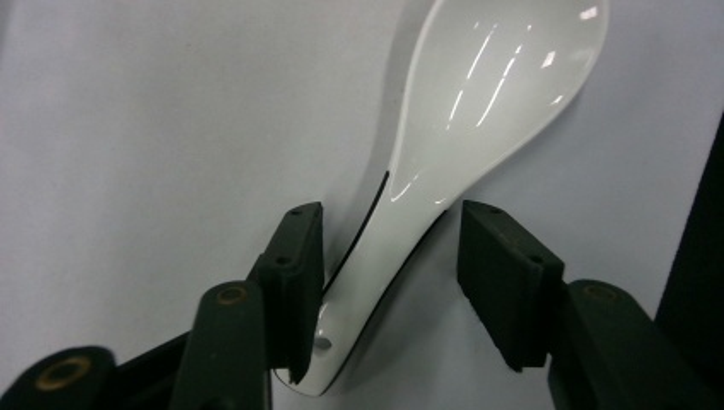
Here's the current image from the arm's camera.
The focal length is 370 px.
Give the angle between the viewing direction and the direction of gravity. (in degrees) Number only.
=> 4
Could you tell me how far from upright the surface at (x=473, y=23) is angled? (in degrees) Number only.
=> 79
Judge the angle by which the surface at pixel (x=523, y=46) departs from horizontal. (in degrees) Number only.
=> 23
